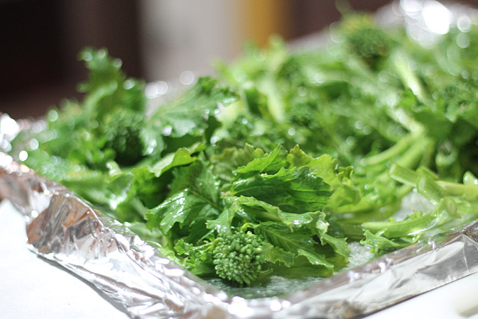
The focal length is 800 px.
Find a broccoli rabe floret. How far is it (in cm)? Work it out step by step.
Location: (124, 137)
Edge pixels: (122, 110), (127, 165)
Apparent size = √((127 − 122)² + (165 − 110)²) = 55 px
True size ≈ 3.5 cm
Depth = focal length × true size ÷ apparent size = 800 × 3.5 ÷ 55 = 50.9 cm
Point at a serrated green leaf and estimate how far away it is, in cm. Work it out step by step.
Location: (287, 189)
Edge pixels: (232, 185), (331, 193)
Apparent size = √((331 − 232)² + (193 − 185)²) = 99 px
True size ≈ 5.4 cm
Depth = focal length × true size ÷ apparent size = 800 × 5.4 ÷ 99 = 43.6 cm
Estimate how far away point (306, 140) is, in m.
0.511
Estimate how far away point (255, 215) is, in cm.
43.2
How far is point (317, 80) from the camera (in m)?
0.602
